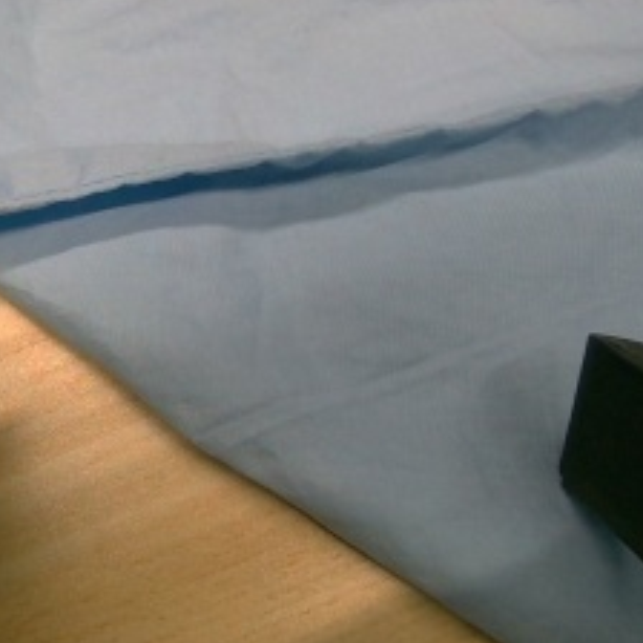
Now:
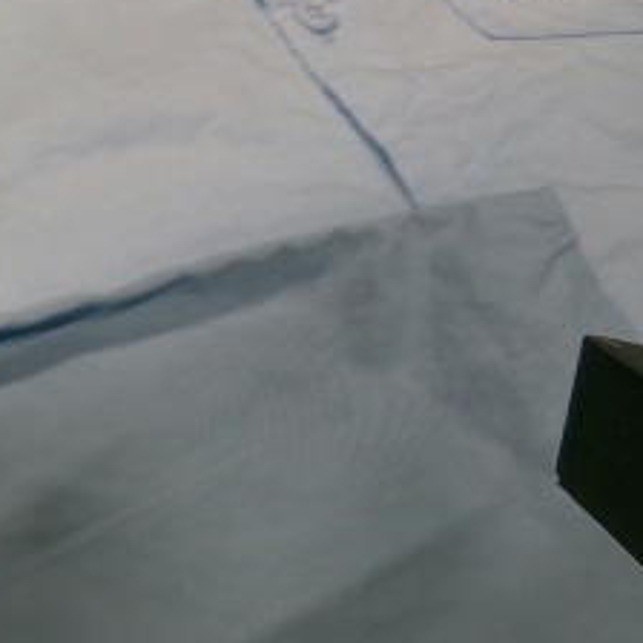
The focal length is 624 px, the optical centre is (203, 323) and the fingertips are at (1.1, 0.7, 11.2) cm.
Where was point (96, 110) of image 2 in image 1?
out of view
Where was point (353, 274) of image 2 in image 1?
out of view
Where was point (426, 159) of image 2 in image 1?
out of view
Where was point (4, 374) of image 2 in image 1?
[329, 207]
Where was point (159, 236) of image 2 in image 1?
[473, 88]
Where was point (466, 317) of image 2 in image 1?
out of view
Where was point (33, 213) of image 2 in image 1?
[340, 57]
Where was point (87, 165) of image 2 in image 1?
[391, 15]
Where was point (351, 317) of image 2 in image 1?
out of view
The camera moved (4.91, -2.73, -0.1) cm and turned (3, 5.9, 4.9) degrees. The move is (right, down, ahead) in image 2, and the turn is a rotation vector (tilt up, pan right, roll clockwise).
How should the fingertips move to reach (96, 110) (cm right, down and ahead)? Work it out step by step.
Match in image 1: out of view, so can't triangulate
Estimated depth ≈ 15.6 cm
Right of the camera = (x − centre x) × depth / focal length = (96 − 203) × 15.6 / 624 = -2.7 cm
Down from the camera = (y − centre y) × depth / focal length = (110 − 323) × 15.6 / 624 = -5.3 cm
Offset = (right, down, depth) − fingertips = (-2.7, -5.3, 15.6) − (1.1, 0.7, 11.2) = (-3.8, -6.0, 4.4) cm
Between the fingers? no
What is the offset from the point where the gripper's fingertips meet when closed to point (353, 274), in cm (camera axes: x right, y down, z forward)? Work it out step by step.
Match in image 1: out of view, so can't triangulate
Estimated depth ≈ 13.5 cm
Right of the camera = (x − centre x) × depth / focal length = (353 − 203) × 13.5 / 624 = 3.2 cm
Down from the camera = (y − centre y) × depth / focal length = (274 − 323) × 13.5 / 624 = -1.1 cm
Offset = (right, down, depth) − fingertips = (3.2, -1.1, 13.5) − (1.1, 0.7, 11.2) = (2.1, -1.8, 2.3) cm
Between the fingers? no
